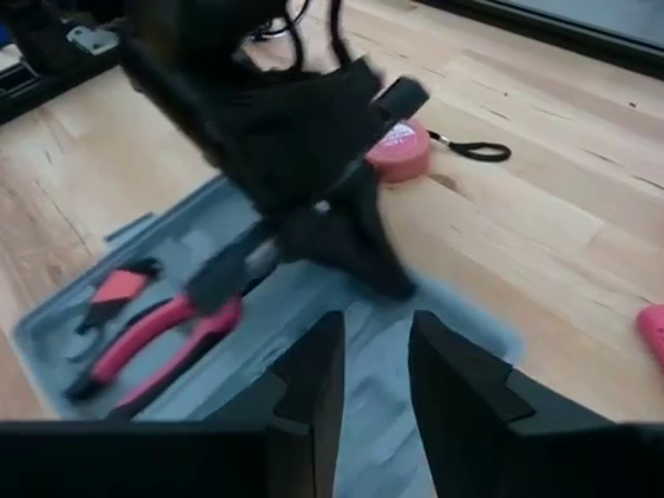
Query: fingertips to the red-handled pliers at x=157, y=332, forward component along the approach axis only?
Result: About 14.8 cm
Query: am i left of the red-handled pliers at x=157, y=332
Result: No
